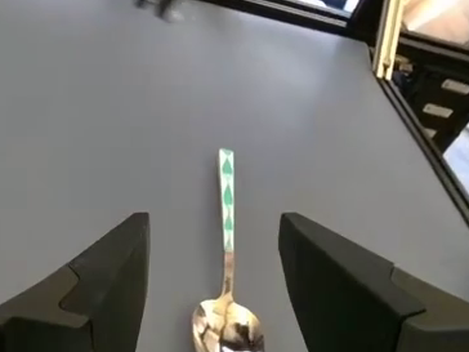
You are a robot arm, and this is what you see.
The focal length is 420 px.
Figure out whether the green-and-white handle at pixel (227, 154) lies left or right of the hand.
Right.
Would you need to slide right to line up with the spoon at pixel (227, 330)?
Yep.
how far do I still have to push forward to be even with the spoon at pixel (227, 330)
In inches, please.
Approx. 2.5 inches.
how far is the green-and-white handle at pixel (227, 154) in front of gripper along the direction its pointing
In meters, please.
Approx. 0.196 meters.
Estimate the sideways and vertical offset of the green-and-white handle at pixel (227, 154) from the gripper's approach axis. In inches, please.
1.1 inches right, then 1.9 inches down.
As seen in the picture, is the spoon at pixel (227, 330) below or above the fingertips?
Below.
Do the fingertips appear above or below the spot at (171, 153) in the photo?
Below.
